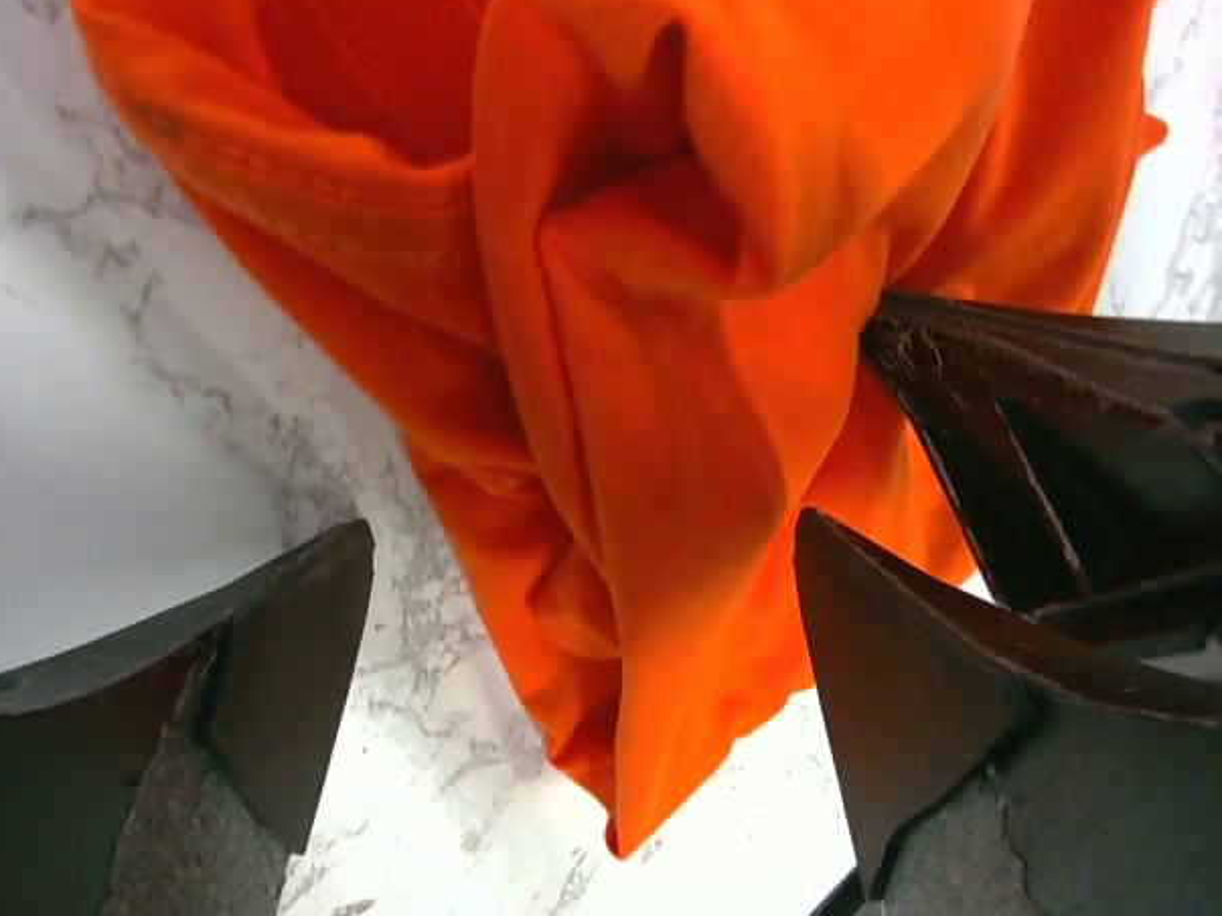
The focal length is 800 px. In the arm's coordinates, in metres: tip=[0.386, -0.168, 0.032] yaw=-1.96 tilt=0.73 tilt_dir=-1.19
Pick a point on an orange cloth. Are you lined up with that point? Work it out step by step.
Orange cloth: at (594, 197)
Spot straight below the gripper: (576, 531)
Gap right in the image: about -0.011 m (measured in the arm's xy plane; from this camera angle, the point appears right of the landing spot)
Gap up in the image: about 0.063 m
Image right, in the arm's axes = (cos(yaw), sin(yaw)) = (cos(-1.96), sin(-1.96)) = (-0.379, -0.925)
Image up, in the arm's axes = (-sin(yaw), cos(yaw)) = (0.925, -0.379)
Move = gap right * image right + gap up * image up = -0.011 * (-0.379, -0.925) + 0.063 * (0.925, -0.379) = (0.062, -0.014) m
Goal = tip + move = (0.386, -0.168) + (0.062, -0.014) = (0.448, -0.182) m
Distance to move = sqrt(0.062^2 + (-0.014)^2) = 0.064 m
Lined up (within 0.02 m)? 0.064 >= 0.02, so no
